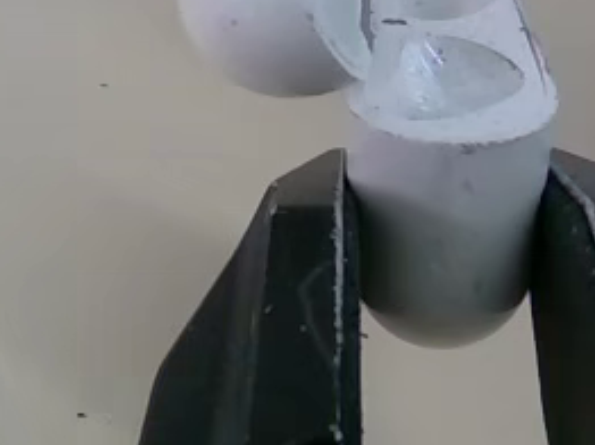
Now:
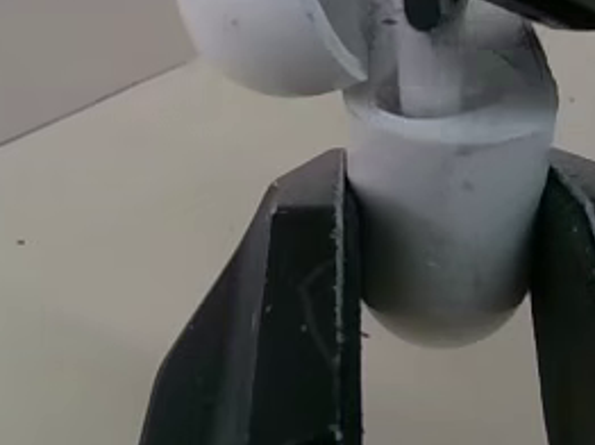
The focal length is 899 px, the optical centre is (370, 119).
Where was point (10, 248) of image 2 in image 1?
out of view
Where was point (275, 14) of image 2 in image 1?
moved
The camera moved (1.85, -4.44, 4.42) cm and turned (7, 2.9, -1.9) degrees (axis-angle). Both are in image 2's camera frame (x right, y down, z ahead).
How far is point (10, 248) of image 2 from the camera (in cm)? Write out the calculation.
Same point in image 1: out of view, so can't triangulate
Depth ≈ 23.0 cm
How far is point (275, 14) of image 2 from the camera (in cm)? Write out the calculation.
Same point in image 1: it moved, so can't triangulate
Depth ≈ 7.0 cm
